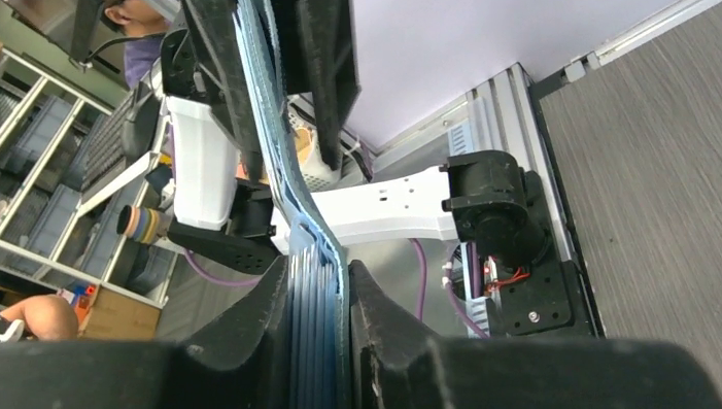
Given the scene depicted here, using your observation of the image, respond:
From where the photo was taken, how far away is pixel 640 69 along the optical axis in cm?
53.9

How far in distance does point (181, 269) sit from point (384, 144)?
328.1 centimetres

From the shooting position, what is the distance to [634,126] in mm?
508

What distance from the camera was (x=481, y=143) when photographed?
65.9 cm

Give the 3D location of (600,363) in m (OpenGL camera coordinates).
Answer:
(0.018, -0.012, -0.034)

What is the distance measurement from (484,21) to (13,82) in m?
4.194

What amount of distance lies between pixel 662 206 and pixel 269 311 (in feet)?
1.539

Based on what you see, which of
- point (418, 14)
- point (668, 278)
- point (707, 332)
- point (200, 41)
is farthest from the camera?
point (418, 14)

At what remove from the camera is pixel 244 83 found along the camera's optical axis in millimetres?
156

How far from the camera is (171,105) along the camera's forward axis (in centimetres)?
33.4

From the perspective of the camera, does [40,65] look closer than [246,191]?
No

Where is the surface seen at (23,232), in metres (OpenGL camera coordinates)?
(-2.551, -0.209, -3.145)

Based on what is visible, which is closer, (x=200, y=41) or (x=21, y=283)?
(x=200, y=41)

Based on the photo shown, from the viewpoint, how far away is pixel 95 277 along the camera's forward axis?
322.6cm

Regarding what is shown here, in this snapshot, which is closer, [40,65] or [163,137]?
[163,137]

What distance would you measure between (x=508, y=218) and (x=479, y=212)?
0.028m

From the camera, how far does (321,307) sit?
10.9 centimetres

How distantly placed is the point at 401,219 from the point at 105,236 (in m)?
3.614

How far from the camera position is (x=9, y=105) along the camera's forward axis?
336.8 centimetres

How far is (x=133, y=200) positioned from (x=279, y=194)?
398.0 cm

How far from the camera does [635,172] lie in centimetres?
48.2

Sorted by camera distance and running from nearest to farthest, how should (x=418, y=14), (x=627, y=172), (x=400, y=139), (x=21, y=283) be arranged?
(x=627, y=172)
(x=418, y=14)
(x=400, y=139)
(x=21, y=283)

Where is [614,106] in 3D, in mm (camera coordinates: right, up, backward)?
(292, 113, -539)
